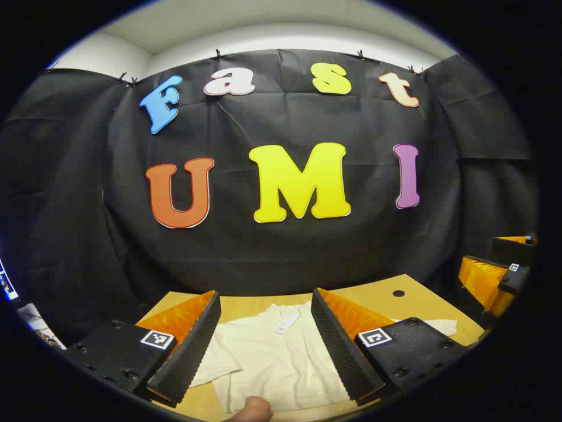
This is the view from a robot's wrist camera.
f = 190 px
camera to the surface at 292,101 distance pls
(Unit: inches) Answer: 24.3
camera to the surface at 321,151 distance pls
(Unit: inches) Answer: 24.4
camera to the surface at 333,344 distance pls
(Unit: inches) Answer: 3.2
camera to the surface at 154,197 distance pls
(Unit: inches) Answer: 24.3
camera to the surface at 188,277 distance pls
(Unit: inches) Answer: 25.2
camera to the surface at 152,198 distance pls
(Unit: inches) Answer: 24.2
